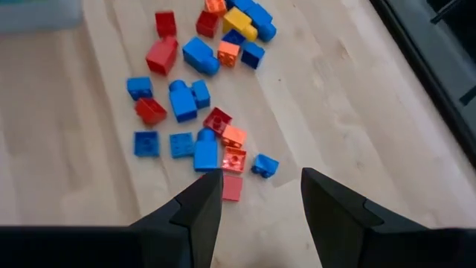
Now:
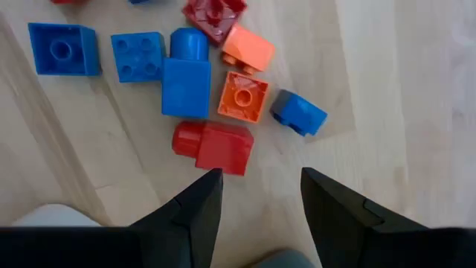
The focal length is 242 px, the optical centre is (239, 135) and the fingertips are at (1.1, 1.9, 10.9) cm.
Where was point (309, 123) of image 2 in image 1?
[270, 167]
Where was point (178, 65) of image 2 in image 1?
[202, 143]
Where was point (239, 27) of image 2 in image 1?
[229, 126]
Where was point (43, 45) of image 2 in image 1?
[139, 140]
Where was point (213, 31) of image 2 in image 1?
[217, 129]
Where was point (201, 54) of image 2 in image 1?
[212, 139]
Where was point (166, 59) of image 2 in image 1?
[196, 142]
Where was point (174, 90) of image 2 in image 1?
[200, 155]
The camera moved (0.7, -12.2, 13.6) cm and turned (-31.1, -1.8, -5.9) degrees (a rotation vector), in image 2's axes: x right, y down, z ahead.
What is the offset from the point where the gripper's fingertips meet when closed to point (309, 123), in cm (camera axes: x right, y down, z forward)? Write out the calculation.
Match in image 1: (270, 167)
Lens distortion: small
Corrected for the turn = (270, 167) rotated by (31.1, 1.8, 5.9) degrees = (284, 33)
Parallax in y = 33 - 123 = -90 px
Pixels from centre = 33 - 135 = -102 px
Depth = (focal length * move down - pixels from centre * move ahead) / parallax = (242 * (-12.2) - (-102) * 13.6) / (-90) = (-2952.4 - (-1387.2)) / (-90) = -1565.2 / (-90) = 17.4 cm
Right of the camera = (x - centre x) * depth / focal length = (309 - 239) * 17.4 / 242 = 5.0 cm
Down from the camera = (y - centre y) * depth / focal length = (123 - 135) * 17.4 / 242 = -0.9 cm
Offset = (right, down, depth) - fingertips = (5.0, -0.9, 17.4) - (1.1, 1.9, 10.9) = (3.9, -2.8, 6.5) cm
Between the fingers? no
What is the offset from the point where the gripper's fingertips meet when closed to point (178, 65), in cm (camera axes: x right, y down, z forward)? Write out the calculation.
Match in image 1: (202, 143)
Lens distortion: small
Corrected for the turn = (202, 143) rotated by (31.1, 1.8, 5.9) degrees = (212, -4)
Parallax in y = -4 - 65 = -69 px
Pixels from centre = -4 - 135 = -139 px
Depth = (focal length * move down - pixels from centre * move ahead) / parallax = (242 * (-12.2) - (-139) * 13.6) / (-69) = (-2952.4 - (-1890.4)) / (-69) = -1062 / (-69) = 15.4 cm
Right of the camera = (x - centre x) * depth / focal length = (178 - 239) * 15.4 / 242 = -3.9 cm
Down from the camera = (y - centre y) * depth / focal length = (65 - 135) * 15.4 / 242 = -4.5 cm
Offset = (right, down, depth) - fingertips = (-3.9, -4.5, 15.4) - (1.1, 1.9, 10.9) = (-5.0, -6.4, 4.5) cm
Between the fingers? no
